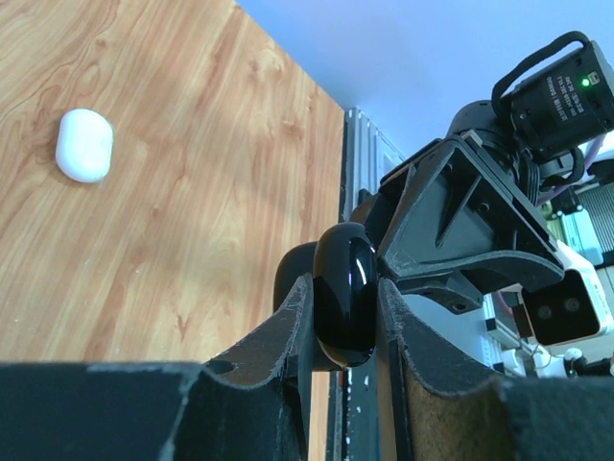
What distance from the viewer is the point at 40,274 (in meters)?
0.324

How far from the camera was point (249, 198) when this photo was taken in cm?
51.7

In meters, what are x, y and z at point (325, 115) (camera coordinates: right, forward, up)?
(0.035, 0.736, 0.203)

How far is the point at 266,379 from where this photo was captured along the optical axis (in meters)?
0.063

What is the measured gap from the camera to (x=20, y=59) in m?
0.373

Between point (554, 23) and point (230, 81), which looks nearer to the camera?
point (230, 81)

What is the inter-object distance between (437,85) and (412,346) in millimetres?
800

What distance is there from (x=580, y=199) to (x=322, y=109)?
442.0cm

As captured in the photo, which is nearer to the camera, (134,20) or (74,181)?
(74,181)

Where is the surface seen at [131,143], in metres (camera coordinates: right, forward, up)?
(-0.168, 0.423, 0.084)

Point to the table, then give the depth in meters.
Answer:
[177, 192], 0.441 meters

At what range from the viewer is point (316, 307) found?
0.140 meters

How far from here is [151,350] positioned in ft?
1.186

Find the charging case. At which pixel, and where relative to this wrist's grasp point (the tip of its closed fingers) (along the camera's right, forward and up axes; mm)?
(345, 288), offset (-2, -10, -1)

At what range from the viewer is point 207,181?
47.8 centimetres

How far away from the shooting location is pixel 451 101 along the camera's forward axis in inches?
31.93

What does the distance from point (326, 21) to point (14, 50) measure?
0.477m

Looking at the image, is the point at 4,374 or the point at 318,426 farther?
the point at 318,426
